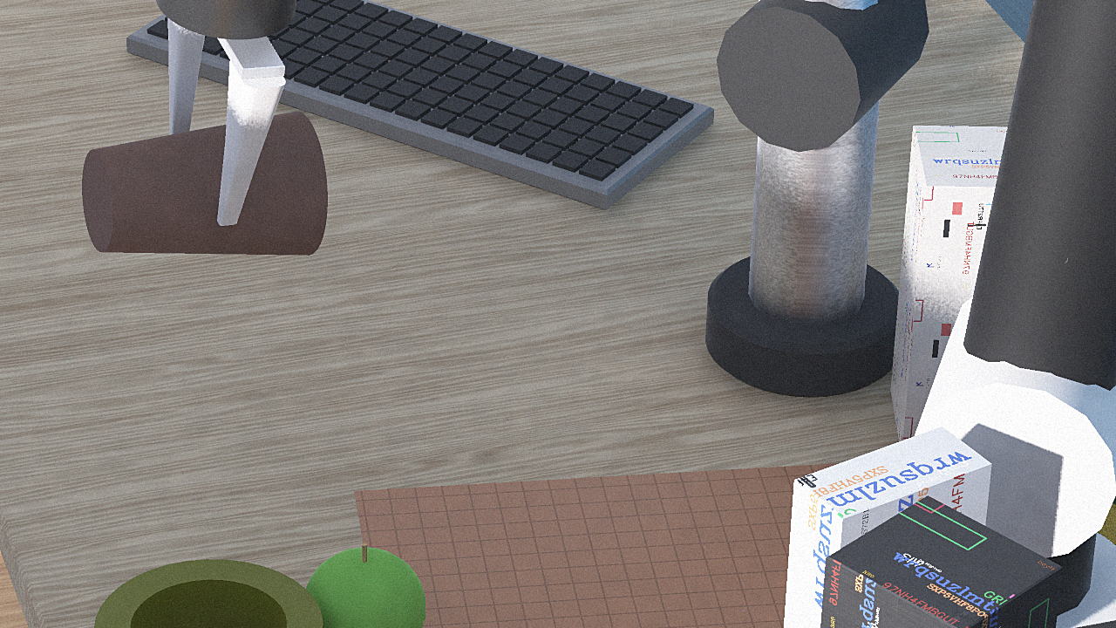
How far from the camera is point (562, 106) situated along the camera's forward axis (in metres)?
2.406

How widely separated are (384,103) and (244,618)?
55.6 cm

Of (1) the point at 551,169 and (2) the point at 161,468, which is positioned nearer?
(2) the point at 161,468

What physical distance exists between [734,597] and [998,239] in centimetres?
26.9

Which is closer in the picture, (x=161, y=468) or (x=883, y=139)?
(x=161, y=468)

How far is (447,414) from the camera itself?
2.137 m

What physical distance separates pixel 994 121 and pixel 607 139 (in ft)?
0.832

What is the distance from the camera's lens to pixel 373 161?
2.375 meters

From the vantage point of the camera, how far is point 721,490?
6.827ft

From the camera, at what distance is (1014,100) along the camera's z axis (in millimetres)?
1819

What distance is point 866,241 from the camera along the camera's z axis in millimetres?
2157

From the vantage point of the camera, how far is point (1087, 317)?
1834 millimetres

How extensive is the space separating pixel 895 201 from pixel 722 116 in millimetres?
144

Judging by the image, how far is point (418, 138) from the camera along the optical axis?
2.384 meters

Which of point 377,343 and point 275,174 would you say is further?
point 377,343

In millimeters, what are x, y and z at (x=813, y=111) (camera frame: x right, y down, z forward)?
(136, -108, 2071)

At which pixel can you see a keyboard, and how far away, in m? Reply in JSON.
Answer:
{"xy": [466, 98], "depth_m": 2.413}

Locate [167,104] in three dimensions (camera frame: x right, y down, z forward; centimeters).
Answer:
(-24.4, -13.1, 243.1)
